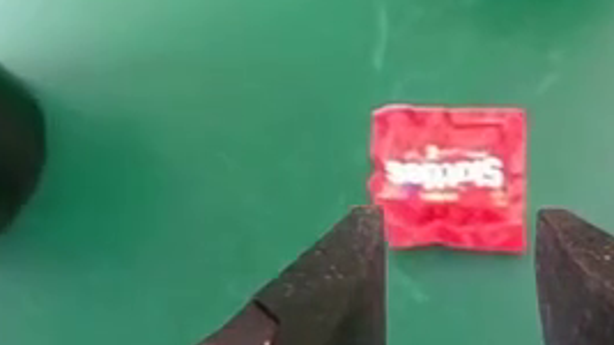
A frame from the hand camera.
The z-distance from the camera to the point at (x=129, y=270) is 41.4 cm.
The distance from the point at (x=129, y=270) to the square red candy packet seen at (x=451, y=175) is 17.8 cm.
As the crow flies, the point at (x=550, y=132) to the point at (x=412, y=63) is 8.2 cm.
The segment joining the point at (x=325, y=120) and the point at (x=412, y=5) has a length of 8.0 cm.
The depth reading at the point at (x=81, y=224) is 42.6 cm.
